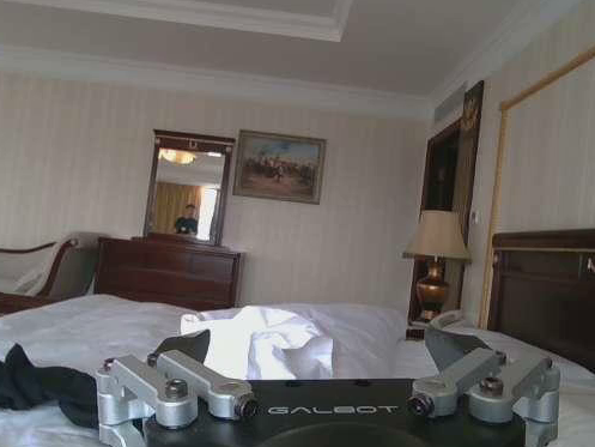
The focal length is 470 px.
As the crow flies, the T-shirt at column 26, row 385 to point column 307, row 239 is 3.45 meters.
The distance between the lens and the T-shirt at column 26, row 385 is 0.94 meters.
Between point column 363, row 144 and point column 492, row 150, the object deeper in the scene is point column 363, row 144.
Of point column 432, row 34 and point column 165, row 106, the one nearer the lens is point column 432, row 34.
